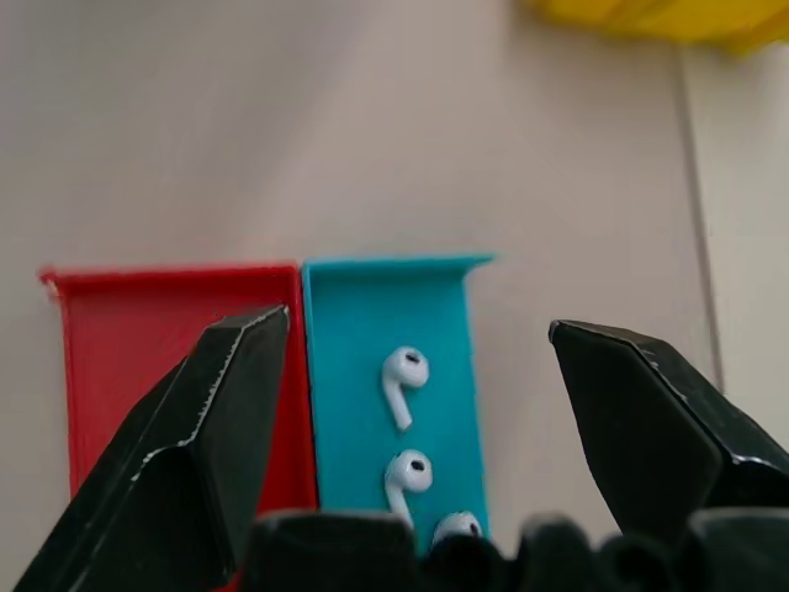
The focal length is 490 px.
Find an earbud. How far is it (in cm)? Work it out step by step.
Location: (407, 369)
Edge pixels: (391, 409), (414, 349)
Apparent span = sqrt((414 - 391)^2 + (409 - 349)^2) = 64 px
True span: about 2.2 cm
Distance = focal length * true span / apparent span = 490 * 2.2 / 64 = 16.8 cm
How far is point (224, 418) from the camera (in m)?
0.066
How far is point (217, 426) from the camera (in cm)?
6.3
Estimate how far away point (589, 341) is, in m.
0.088
